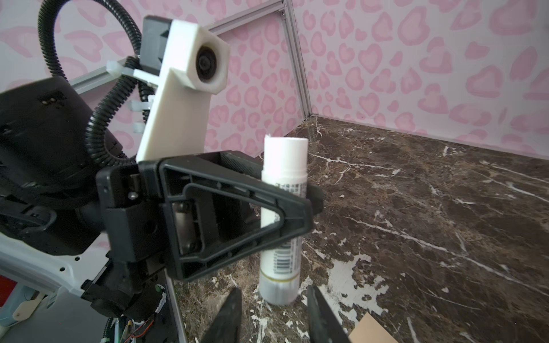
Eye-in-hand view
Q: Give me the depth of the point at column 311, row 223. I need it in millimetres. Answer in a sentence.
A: Along the camera's viewing axis, the point at column 311, row 223 is 93 millimetres out.
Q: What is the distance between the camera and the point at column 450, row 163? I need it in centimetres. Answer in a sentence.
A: Seen from the camera, the point at column 450, row 163 lies at a depth of 43.8 centimetres.
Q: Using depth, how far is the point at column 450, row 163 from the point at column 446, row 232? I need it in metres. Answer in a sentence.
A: The Euclidean distance from the point at column 450, row 163 to the point at column 446, row 232 measures 0.184 metres.
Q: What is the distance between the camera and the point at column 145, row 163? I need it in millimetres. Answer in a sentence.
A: Seen from the camera, the point at column 145, row 163 lies at a depth of 105 millimetres.
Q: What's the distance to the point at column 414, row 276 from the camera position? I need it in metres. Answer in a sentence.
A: The point at column 414, row 276 sits 0.305 metres from the camera.
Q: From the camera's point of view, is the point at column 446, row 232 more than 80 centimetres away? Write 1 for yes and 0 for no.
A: 0
